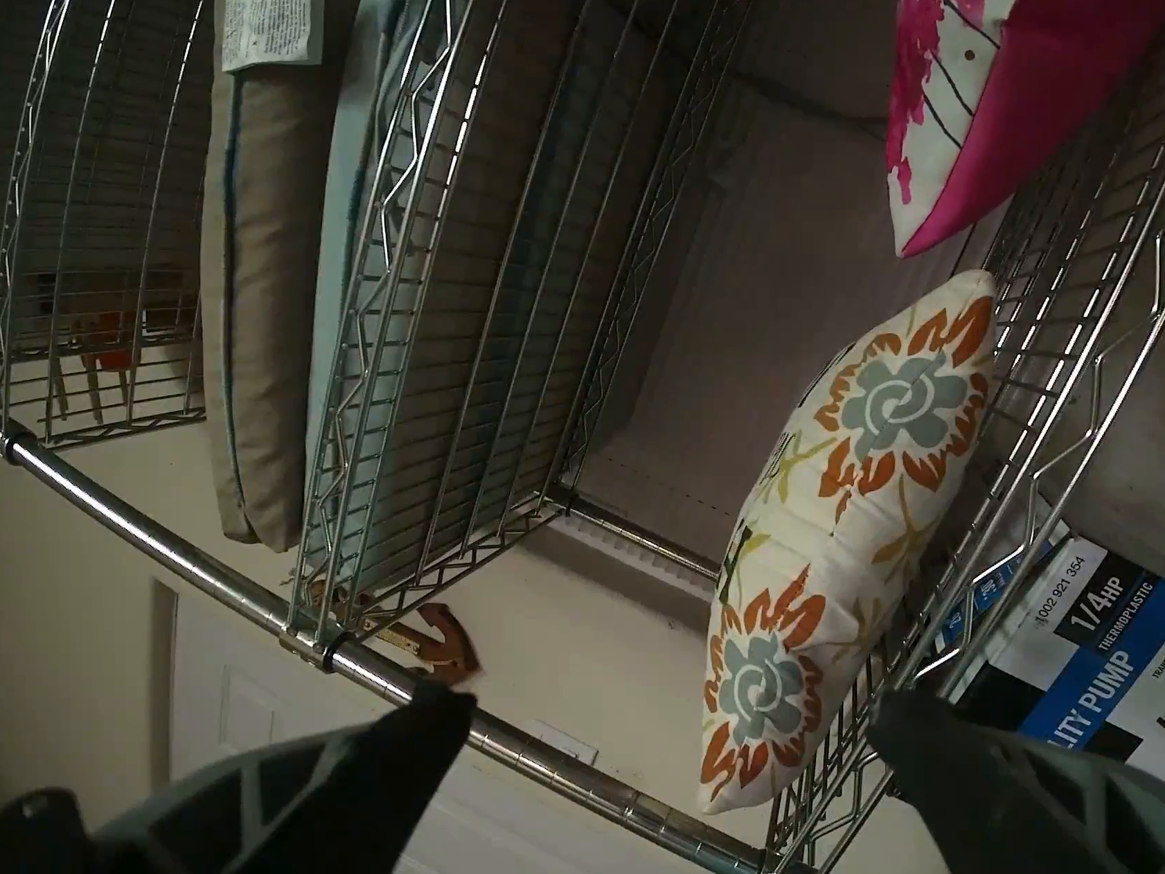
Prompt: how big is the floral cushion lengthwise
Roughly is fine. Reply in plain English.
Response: The physical length of the floral cushion comes to roughly 12 inches.

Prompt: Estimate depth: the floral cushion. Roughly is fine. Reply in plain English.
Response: The depth at the floral cushion is 14 inches.

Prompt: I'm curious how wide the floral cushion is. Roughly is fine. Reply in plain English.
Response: In reality, the floral cushion is 4 inches wide.

